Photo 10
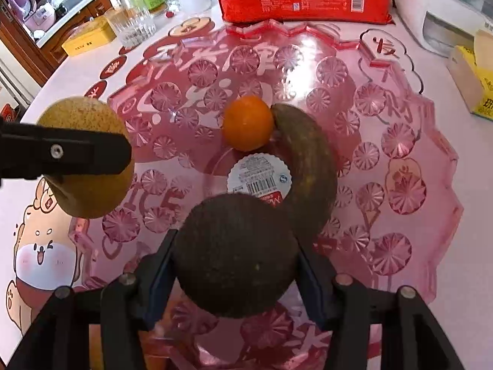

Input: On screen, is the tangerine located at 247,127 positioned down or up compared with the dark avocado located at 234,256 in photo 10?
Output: Up.
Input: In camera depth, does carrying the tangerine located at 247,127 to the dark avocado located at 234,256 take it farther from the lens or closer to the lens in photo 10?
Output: Closer.
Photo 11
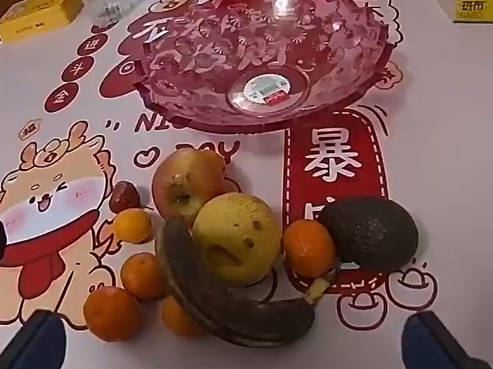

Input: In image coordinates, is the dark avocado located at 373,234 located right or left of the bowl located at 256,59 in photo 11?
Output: Right.
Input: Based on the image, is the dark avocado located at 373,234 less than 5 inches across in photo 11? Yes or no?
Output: Yes.
